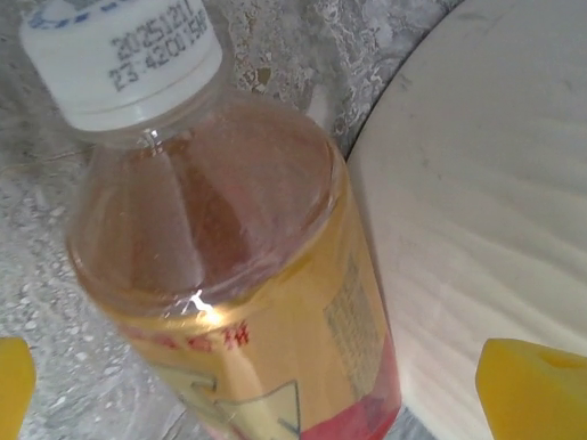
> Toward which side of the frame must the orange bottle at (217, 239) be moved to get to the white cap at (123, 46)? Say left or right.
left
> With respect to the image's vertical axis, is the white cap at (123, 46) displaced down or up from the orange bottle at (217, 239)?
up
